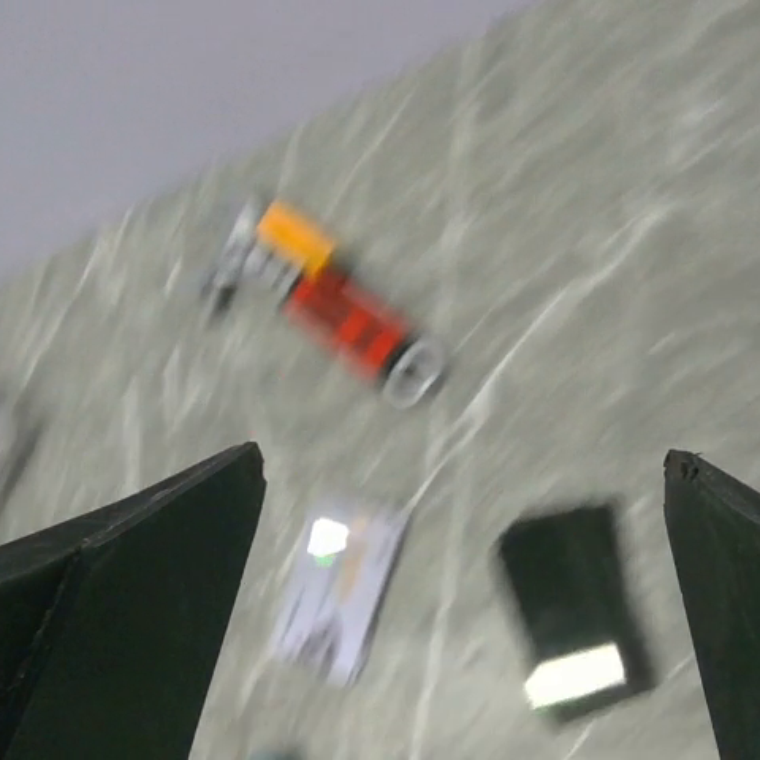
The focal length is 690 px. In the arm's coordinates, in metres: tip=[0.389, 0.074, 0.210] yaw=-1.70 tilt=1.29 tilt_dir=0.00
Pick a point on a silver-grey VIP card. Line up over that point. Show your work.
Silver-grey VIP card: at (352, 531)
Going straight down, the gripper lands at: (656, 568)
Offset right in the picture ≈ -0.167 m
Offset up in the picture ≈ 0.028 m
Picture right, in the arm's axes = (cos(yaw), sin(yaw)) = (cos(-1.70), sin(-1.70)) = (-0.129, -0.992)
Picture up, in the arm's axes = (-sin(yaw), cos(yaw)) = (0.992, -0.129)
Move = offset right * picture right + offset up * picture up = -0.167 * (-0.129, -0.992) + 0.028 * (0.992, -0.129) = (0.049, 0.162) m
New position = tip + move = (0.389, 0.074) + (0.049, 0.162) = (0.438, 0.236) m
Distance to move = sqrt(0.049^2 + 0.162^2) = 0.169 m
Lined up to begin with (within 0.02 m)? 0.169 >= 0.02, so no
